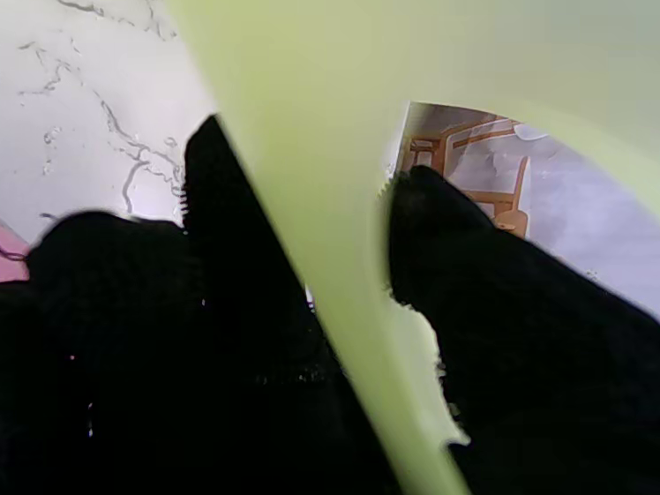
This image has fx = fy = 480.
**Question:** What distance separates point (621, 282) from the camera? In m, please. Roughly is fine.
**Answer:** 0.63 m

**Question:** What's the depth to point (91, 3)? In m, please. Roughly is fine.
**Answer:** 0.16 m

**Question:** Which has the larger distance to the camera, point (16, 117) or point (130, 80)?
**Answer:** point (130, 80)

**Question:** Point (633, 263) and point (81, 95): which of them is farther from the lens?
**Answer:** point (633, 263)

**Question:** Point (78, 16) is how far from the camera? In m, please. Roughly is fine.
**Answer:** 0.15 m

**Question:** If you measured straight from point (81, 95) to point (621, 282) with a ruler, what would you get? In m, please. Roughly is fine.
**Answer:** 0.66 m

**Question:** How far does point (633, 263) sit from point (78, 16)? In m, please. Roughly is fine.
**Answer:** 0.68 m

